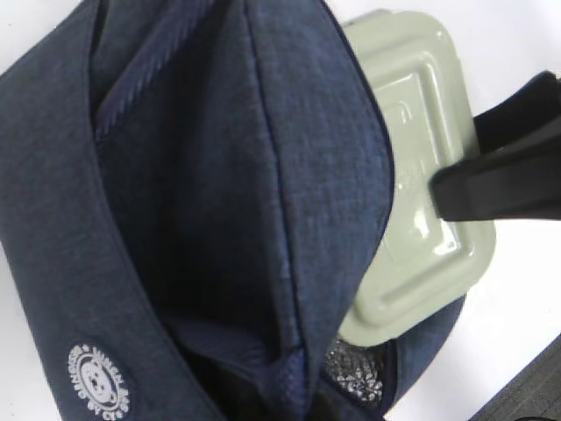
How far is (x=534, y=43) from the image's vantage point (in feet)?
1.629

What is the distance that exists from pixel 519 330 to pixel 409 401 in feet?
0.438

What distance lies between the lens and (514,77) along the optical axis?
47.3 centimetres

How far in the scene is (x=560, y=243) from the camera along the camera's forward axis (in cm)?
44.8

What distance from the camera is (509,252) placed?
16.74 inches

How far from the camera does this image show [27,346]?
0.282m

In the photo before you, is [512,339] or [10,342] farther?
[512,339]

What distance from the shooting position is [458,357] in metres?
0.383

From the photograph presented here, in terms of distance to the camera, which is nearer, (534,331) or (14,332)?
(14,332)

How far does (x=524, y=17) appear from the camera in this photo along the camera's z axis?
50.1cm

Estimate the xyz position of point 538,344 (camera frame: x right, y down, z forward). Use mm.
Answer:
(243, 139, 409)

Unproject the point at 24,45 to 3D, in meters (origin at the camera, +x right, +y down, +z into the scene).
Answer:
(-0.189, -0.112, 0.323)

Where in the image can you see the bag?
(176, 220)

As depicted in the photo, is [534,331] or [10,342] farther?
[534,331]

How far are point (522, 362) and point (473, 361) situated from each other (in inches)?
2.06

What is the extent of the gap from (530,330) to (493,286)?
53 mm

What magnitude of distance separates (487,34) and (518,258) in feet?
0.793

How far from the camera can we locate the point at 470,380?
0.377 metres
